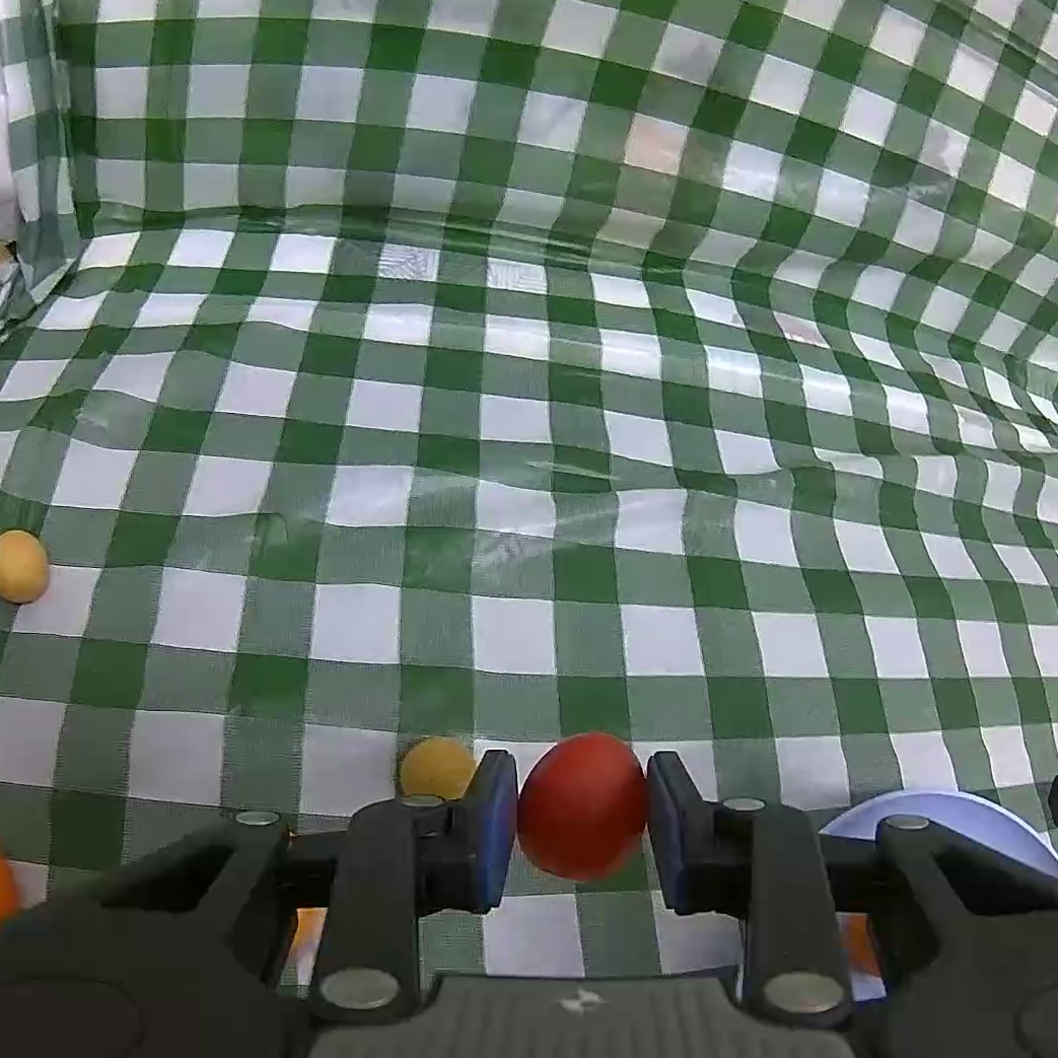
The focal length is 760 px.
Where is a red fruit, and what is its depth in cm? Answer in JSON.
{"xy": [583, 805], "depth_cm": 13.9}
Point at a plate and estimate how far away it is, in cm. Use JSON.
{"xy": [992, 824], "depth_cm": 28.3}
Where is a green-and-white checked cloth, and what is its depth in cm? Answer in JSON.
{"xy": [607, 479], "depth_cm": 34.9}
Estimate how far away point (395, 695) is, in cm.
26.8
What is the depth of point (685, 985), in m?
0.061
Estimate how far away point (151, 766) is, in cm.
22.2
